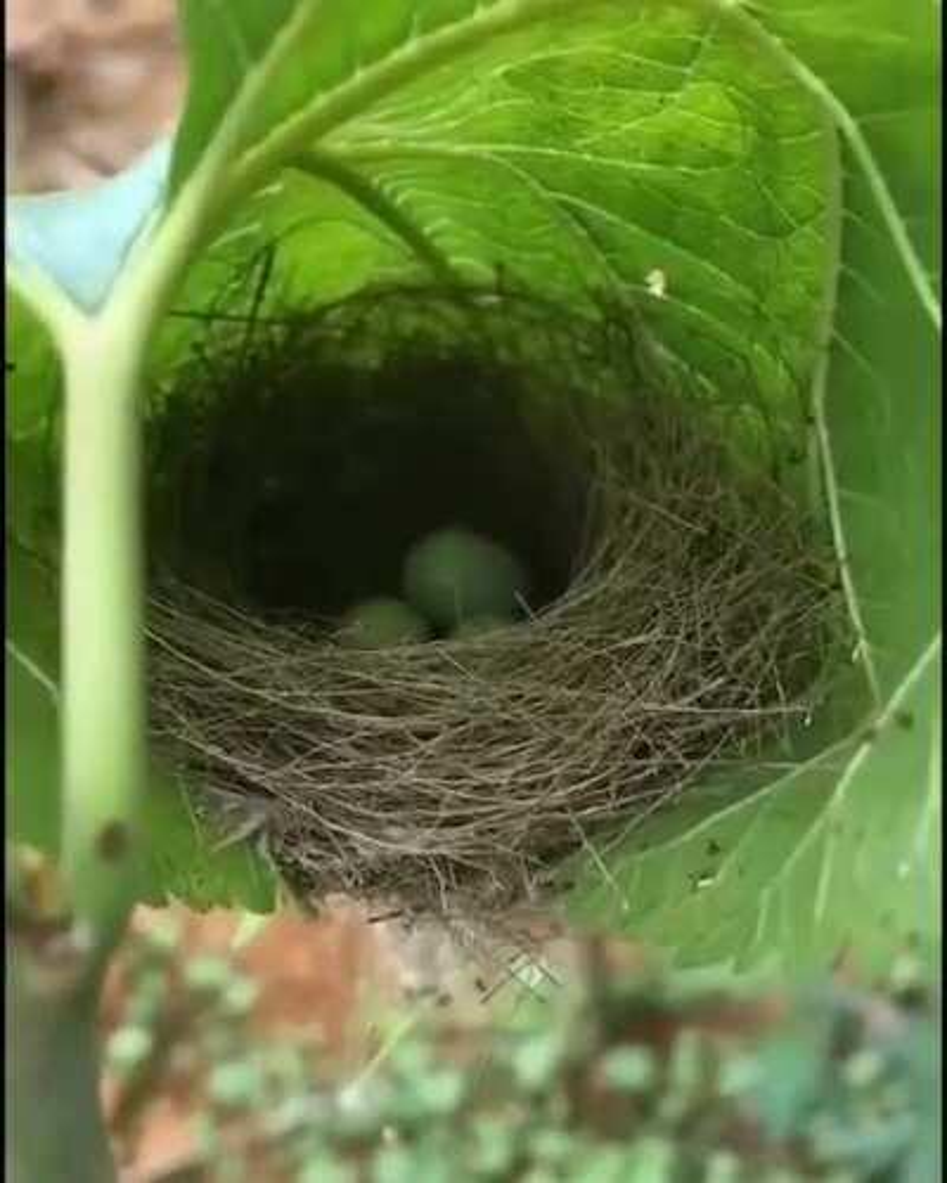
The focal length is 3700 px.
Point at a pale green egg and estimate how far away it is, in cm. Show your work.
Location: (462, 578)
Edge pixels: (406, 571), (526, 587)
Apparent size = sqrt((526 - 406)^2 + (587 - 571)^2) = 121 px
Real size ≈ 1.4 cm
Depth = focal length * real size / apparent size = 3700 * 1.4 / 121 = 42.8 cm
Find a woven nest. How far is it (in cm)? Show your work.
Location: (505, 703)
Edge pixels: (155, 571), (827, 632)
Apparent size = sqrt((827 - 155)^2 + (632 - 571)^2) = 675 px
Real size ≈ 7.4 cm
Depth = focal length * real size / apparent size = 3700 * 7.4 / 675 = 40.6 cm
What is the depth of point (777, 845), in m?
0.357
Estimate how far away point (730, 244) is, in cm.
37.9
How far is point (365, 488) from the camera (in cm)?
45.0
